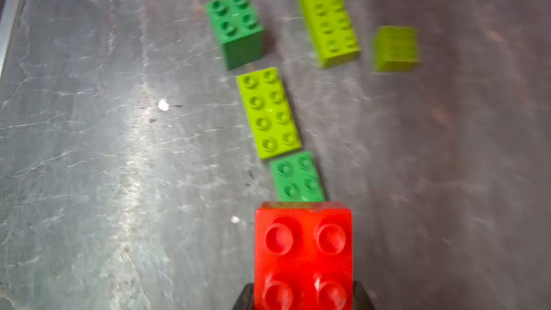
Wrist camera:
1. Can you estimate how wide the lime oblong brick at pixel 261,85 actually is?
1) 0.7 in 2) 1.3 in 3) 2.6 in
2
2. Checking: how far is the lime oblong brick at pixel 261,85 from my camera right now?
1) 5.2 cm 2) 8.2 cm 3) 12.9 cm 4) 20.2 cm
4
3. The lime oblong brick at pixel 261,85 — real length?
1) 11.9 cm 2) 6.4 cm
2
